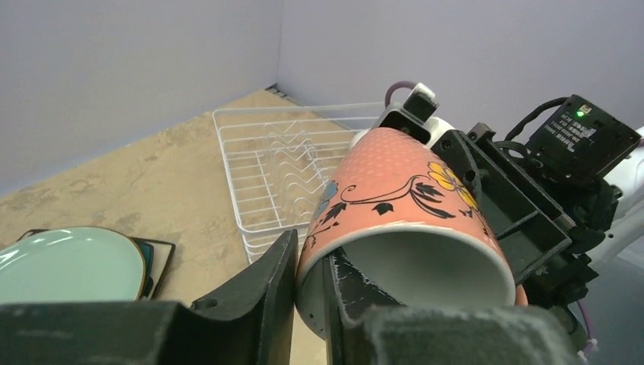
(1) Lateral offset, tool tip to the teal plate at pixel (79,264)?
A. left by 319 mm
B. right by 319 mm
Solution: A
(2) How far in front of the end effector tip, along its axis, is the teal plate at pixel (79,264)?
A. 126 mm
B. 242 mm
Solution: A
